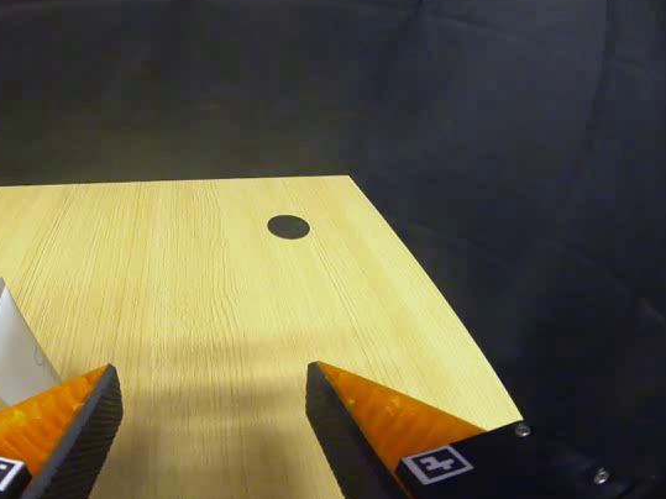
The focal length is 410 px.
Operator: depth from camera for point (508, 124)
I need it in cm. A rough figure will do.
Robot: 57 centimeters
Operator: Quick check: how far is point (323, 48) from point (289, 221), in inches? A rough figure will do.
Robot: 11 inches
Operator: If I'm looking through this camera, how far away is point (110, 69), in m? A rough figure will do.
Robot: 0.39 meters
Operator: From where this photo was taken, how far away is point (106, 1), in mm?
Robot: 316 millimeters
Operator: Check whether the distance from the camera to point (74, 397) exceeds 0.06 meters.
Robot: yes
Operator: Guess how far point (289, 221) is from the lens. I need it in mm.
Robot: 525 millimeters
